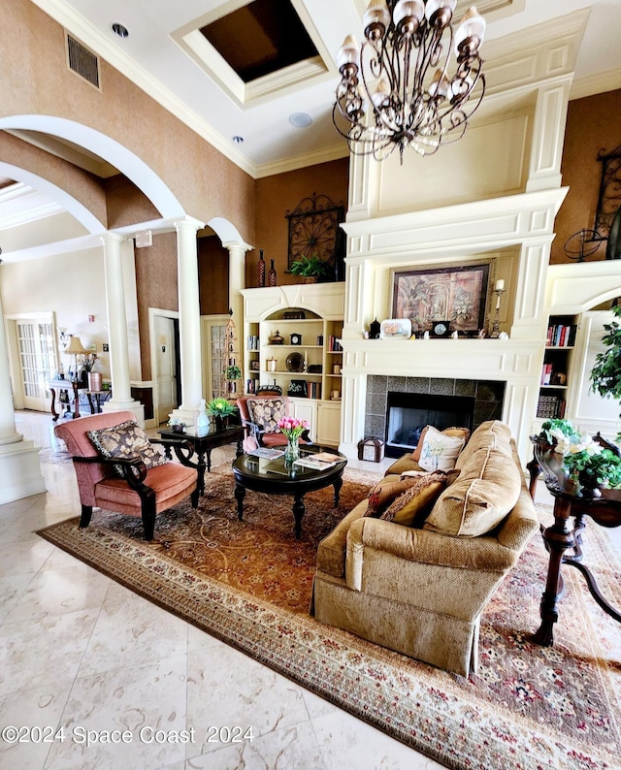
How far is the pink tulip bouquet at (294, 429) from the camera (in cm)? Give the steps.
Endpoints: (279, 428), (309, 428)
Real span ≈ 25.1 cm
Apparent span = 309 - 279 = 30 px
Focal length ≈ 320 px
Distance from the camera = focal length · real span / apparent span = 320 · 25.1 / 30 = 267.7 cm
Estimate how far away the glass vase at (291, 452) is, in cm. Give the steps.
Endpoints: (292, 439), (292, 465)
Real span ≈ 22.1 cm
Apparent span = 465 - 439 = 26 px
Distance from the camera = focal length · real span / apparent span = 320 · 22.1 / 26 = 272.0 cm
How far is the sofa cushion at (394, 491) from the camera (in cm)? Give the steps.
Endpoints: (372, 516), (423, 473)
Real span ≈ 37.2 cm
Apparent span = √((423 - 372)² + (516 - 473)²) = 67 px
Distance from the camera = focal length · real span / apparent span = 320 · 37.2 / 67 = 177.7 cm
